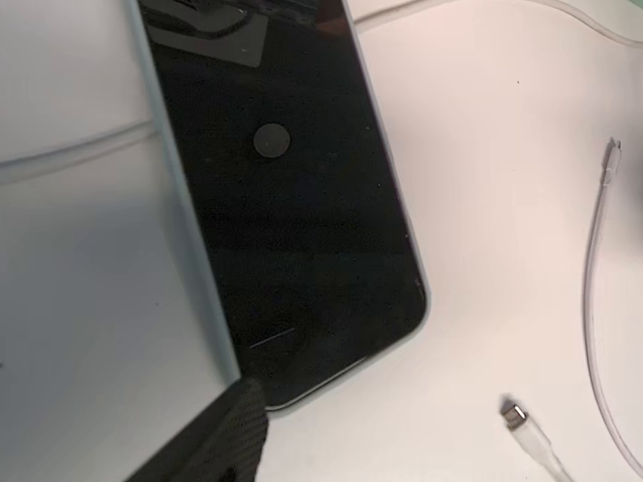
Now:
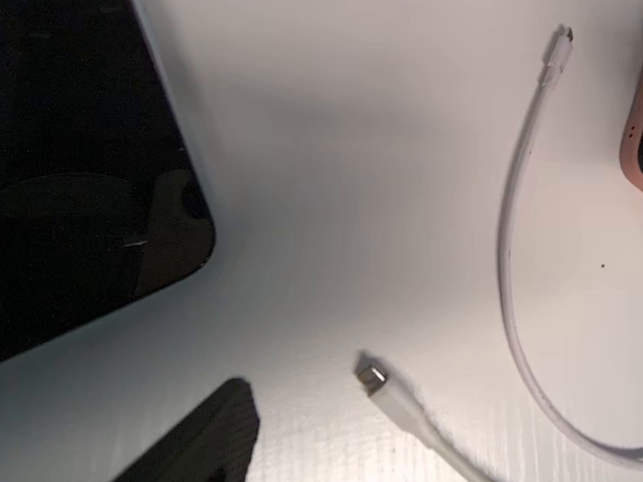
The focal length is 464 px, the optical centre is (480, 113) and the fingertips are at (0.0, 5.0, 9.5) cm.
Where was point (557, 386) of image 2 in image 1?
[628, 430]
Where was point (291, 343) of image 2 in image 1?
[464, 390]
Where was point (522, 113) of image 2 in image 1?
[592, 207]
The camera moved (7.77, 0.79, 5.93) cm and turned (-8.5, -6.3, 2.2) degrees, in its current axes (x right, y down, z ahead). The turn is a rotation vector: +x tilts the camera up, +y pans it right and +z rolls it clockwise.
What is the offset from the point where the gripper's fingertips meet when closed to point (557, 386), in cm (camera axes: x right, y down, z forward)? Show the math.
Same point in image 1: (628, 430)
Lens distortion: small
Corrected for the turn = (628, 430) rotated by (8.5, 6.3, -2.2) degrees = (682, 342)
Parallax in x = 682 - 557 = 125 px
Pixels from centre = 682 - 480 = 202 px
Depth = (focal length · move right - pixels from centre · move ahead) / parallax = (464 · 7.77 - 202 · 5.93) / 125 = (3605.28 - 1197.86) / 125 = 2407.42 / 125 = 19.3 cm
Right of the camera ≈ 3.2 cm
Down from the camera ≈ 10.6 cm
From the fingertips = (right, down, depth) - fingertips = (3.2, 10.6, 19.3) - (0.0, 5.0, 9.5) = (3.2, 5.6, 9.8) cm
Between the fingers? no
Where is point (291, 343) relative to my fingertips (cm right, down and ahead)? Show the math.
Same point in image 1: (464, 390)
Lens distortion: small
Corrected for the turn = (464, 390) rotated by (8.5, 6.3, -2.2) degrees = (523, 304)
Parallax in x = 523 - 291 = 232 px
Pixels from centre = 523 - 480 = 43 px
Depth = (focal length · move right - pixels from centre · move ahead) / parallax = (464 · 7.77 - 43 · 5.93) / 232 = (3605.28 - 254.99) / 232 = 3350.29 / 232 = 14.4 cm
Right of the camera ≈ -5.9 cm
Down from the camera ≈ 6.7 cm
From the fingertips = (right, down, depth) - fingertips = (-5.9, 6.7, 14.4) - (0.0, 5.0, 9.5) = (-5.9, 1.7, 4.9) cm
Between the fingers? no
